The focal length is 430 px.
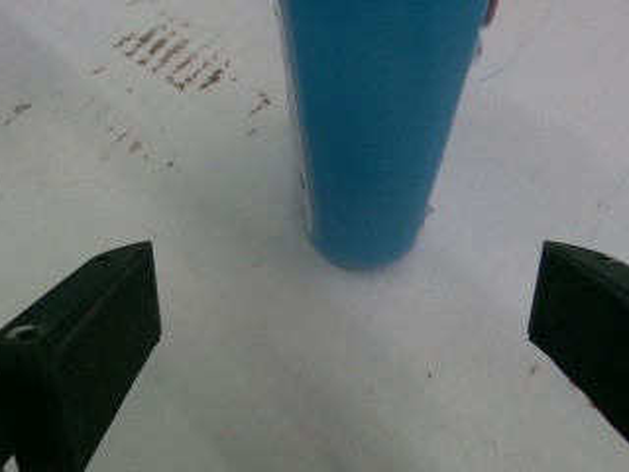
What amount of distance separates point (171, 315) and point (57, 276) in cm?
5.5

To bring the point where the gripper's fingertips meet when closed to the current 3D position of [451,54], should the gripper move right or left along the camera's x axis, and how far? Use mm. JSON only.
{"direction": "right", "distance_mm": 23}

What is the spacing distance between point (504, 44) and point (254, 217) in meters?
0.160

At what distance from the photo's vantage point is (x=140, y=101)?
0.721ft

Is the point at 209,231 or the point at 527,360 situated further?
the point at 209,231

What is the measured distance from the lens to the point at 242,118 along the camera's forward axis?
210mm

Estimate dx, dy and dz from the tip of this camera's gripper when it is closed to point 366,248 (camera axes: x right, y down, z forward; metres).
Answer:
(0.012, -0.002, 0.039)

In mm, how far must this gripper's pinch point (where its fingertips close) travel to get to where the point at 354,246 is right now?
40

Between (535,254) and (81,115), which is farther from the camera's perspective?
(81,115)

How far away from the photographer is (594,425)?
0.140 metres

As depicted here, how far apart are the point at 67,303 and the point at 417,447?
0.388ft

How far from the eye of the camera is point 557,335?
3.54 inches

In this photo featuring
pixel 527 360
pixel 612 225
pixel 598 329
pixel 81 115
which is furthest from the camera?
pixel 81 115

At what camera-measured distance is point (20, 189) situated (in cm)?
19.8

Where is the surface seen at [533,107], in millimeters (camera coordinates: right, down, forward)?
(104, -61, 203)

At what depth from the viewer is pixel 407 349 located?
155 mm

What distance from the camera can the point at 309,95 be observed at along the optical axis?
0.103m

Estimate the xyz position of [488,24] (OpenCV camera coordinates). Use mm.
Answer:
(94, -114, 230)

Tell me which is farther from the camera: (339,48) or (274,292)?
(274,292)

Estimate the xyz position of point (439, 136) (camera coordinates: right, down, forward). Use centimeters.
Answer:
(3.3, -2.7, 11.5)

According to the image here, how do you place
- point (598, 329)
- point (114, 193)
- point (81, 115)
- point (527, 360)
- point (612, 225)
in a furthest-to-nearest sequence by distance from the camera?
point (81, 115), point (114, 193), point (612, 225), point (527, 360), point (598, 329)

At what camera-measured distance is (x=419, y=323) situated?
159 millimetres

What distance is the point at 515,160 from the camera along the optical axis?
190 millimetres

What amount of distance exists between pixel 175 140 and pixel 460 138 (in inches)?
5.31

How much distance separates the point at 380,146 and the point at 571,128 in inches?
5.30

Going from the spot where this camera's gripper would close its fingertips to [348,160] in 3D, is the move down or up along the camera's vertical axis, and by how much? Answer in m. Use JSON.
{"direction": "up", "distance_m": 0.027}

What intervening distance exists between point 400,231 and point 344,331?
43mm
